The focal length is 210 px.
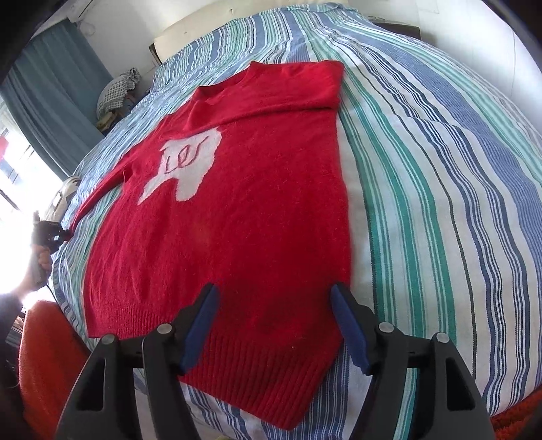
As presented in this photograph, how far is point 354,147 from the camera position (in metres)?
0.157

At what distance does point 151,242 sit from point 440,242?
22.7 cm

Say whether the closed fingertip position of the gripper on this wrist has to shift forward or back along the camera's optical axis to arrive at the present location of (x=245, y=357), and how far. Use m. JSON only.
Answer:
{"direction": "back", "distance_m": 0.026}

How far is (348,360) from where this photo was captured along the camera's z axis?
3.52 inches

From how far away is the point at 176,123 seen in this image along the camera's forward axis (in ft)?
1.068

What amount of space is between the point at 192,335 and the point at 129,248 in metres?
0.162

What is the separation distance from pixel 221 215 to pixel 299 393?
13.4 cm

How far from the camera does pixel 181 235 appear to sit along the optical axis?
163mm

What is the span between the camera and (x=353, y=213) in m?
0.128

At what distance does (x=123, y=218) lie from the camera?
21.9cm

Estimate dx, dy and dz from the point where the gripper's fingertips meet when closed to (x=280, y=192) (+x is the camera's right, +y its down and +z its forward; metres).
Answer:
(0.004, -0.064, 0.022)

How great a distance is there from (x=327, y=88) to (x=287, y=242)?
0.207m

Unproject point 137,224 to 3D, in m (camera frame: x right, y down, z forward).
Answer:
(-0.149, -0.007, 0.195)

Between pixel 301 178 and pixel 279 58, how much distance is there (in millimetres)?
419

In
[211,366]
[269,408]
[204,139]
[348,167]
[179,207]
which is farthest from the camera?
[204,139]

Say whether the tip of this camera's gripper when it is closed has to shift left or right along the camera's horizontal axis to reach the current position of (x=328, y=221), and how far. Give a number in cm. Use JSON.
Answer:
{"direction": "right", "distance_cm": 3.4}

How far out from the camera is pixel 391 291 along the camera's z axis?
99 millimetres

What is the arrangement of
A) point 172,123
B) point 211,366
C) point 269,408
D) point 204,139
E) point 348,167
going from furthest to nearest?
point 172,123 → point 204,139 → point 348,167 → point 211,366 → point 269,408

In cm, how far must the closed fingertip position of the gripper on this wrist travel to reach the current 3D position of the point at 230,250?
3.9

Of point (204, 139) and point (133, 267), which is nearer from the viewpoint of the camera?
point (133, 267)

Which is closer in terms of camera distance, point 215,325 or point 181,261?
point 215,325

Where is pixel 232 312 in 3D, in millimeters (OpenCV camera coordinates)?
(-24, 49, 118)

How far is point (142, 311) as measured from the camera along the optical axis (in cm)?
13.7

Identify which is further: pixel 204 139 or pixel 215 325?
pixel 204 139

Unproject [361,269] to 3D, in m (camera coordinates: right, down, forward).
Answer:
(0.051, 0.022, 0.112)

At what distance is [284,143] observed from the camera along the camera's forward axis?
0.591ft
